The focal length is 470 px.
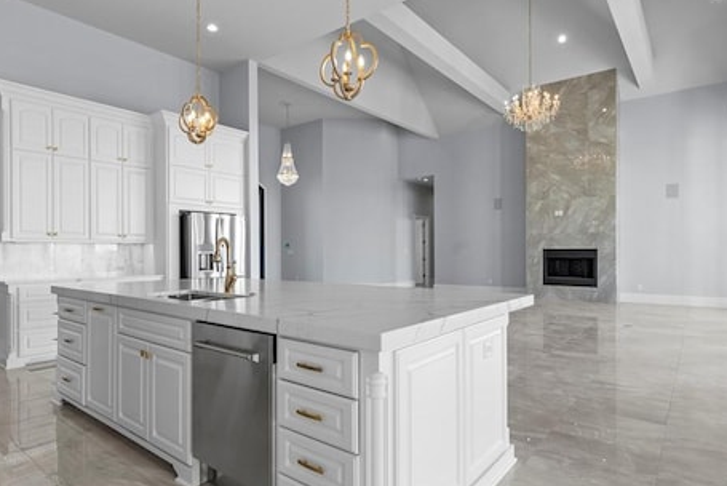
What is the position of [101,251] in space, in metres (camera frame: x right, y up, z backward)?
(-3.07, -0.11, -5.35)

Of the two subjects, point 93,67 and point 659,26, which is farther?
point 659,26

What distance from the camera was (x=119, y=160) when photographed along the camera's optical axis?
204 inches

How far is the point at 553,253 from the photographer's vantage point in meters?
9.34

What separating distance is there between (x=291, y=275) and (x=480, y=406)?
919cm

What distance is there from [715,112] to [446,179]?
5.05m

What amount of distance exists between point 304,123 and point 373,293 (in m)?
9.23

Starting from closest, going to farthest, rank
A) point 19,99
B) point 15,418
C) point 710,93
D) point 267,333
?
point 267,333 < point 15,418 < point 19,99 < point 710,93

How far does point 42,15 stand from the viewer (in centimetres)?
494

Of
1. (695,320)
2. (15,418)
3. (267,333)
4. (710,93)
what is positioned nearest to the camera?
(267,333)

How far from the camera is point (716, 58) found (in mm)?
7941

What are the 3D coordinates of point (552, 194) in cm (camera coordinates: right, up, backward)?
(361, 93, -934)

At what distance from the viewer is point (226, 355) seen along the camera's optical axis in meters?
1.87

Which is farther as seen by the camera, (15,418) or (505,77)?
(505,77)

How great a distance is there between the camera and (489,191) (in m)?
10.9

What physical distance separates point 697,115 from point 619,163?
54.2 inches

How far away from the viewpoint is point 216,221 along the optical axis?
5.81m

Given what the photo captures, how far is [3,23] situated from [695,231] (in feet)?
34.0

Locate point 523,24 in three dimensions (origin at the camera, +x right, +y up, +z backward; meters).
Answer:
(2.62, 3.61, -8.08)

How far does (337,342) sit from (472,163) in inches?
400

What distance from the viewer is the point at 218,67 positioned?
645cm

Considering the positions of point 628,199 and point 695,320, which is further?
point 628,199

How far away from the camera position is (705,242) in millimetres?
8453
